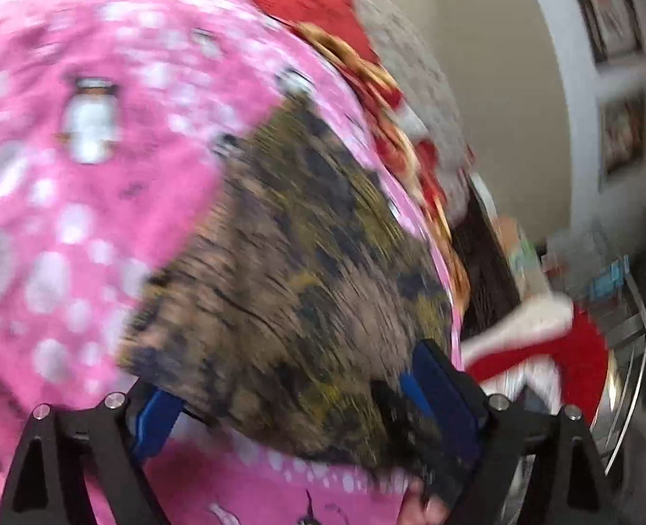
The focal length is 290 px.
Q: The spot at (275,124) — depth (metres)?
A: It's roughly 0.205 metres from the lens.
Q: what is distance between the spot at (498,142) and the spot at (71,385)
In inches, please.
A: The distance is about 71.8 inches.
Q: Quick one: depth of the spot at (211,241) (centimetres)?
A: I'd say 13.5 centimetres.
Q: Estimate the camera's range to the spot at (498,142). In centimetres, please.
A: The camera is 133.9 centimetres from the spot at (498,142).
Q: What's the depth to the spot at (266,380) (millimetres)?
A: About 133 millimetres.
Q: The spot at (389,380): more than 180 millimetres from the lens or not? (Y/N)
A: Y
